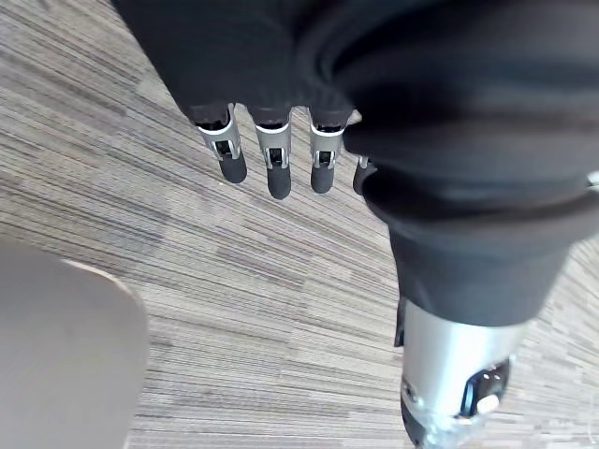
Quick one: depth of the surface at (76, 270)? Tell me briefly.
In camera coordinates, the surface at (76, 270) has a depth of 283 millimetres.
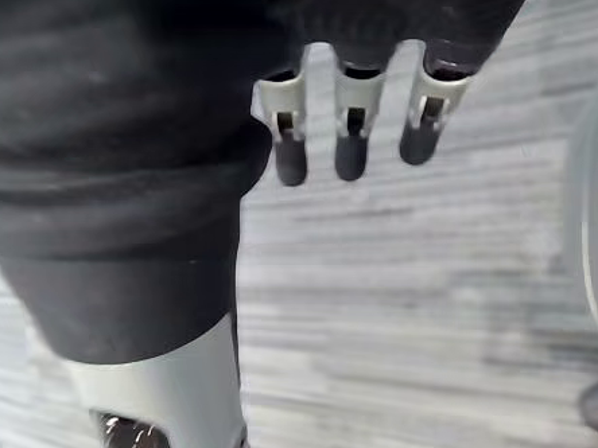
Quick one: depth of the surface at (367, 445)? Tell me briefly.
In camera coordinates, the surface at (367, 445) has a depth of 630 millimetres.
